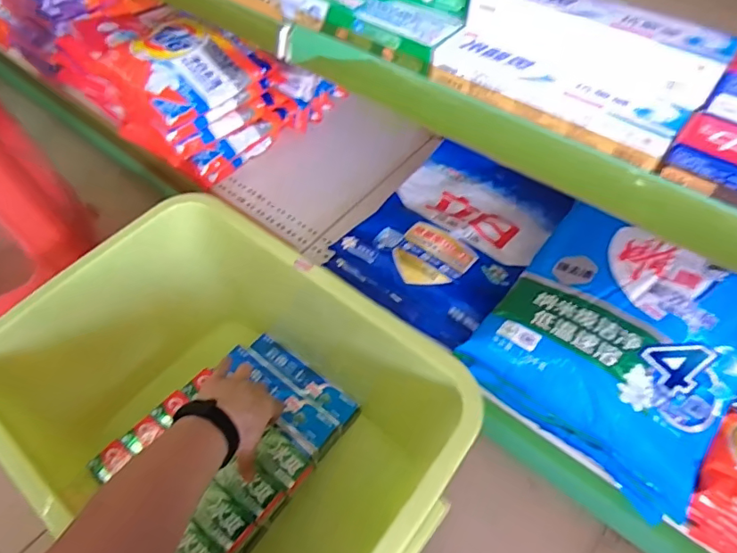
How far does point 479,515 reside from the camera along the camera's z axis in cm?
67.0

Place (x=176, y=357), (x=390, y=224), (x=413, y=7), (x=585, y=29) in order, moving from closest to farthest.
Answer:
(x=585, y=29), (x=413, y=7), (x=390, y=224), (x=176, y=357)

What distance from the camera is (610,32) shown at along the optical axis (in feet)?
1.309

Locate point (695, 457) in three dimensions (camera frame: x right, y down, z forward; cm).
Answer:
(33.8, 18.7, 54.2)

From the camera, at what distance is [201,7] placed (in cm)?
63.2

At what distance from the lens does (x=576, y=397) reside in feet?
1.837

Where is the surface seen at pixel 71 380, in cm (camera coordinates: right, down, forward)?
(-42.1, 14.7, 69.5)

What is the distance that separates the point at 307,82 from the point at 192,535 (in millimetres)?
744

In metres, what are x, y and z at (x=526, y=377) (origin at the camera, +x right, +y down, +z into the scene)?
(0.177, 0.114, 0.579)

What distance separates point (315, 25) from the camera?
518mm

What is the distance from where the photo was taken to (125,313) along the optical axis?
2.289 feet

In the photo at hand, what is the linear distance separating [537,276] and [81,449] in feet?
2.375

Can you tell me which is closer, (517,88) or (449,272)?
(517,88)

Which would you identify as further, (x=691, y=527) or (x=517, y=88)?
(x=691, y=527)

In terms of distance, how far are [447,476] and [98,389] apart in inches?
21.53

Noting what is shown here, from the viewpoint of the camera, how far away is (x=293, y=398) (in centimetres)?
71.3

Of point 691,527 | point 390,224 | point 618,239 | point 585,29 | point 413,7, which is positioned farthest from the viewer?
point 390,224

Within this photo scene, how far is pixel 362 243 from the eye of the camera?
28.49 inches

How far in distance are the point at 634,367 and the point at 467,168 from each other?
41.0 cm

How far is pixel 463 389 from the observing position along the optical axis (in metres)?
0.518

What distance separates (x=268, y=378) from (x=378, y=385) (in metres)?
0.166

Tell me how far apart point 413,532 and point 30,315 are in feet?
1.647

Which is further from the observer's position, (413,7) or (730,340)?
(730,340)
